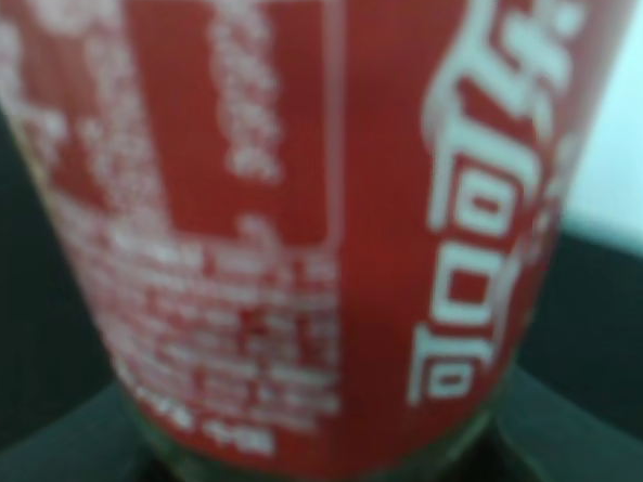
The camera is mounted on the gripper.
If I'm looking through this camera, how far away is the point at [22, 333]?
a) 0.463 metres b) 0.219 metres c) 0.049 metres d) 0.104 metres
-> b) 0.219 metres
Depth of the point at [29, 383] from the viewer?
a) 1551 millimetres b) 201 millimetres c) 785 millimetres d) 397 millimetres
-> b) 201 millimetres
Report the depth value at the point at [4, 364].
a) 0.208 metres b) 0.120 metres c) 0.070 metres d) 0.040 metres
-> a) 0.208 metres
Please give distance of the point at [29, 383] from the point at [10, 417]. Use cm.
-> 1.3 centimetres
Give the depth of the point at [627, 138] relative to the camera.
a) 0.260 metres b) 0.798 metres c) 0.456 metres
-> a) 0.260 metres
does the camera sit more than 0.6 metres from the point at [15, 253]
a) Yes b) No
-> b) No
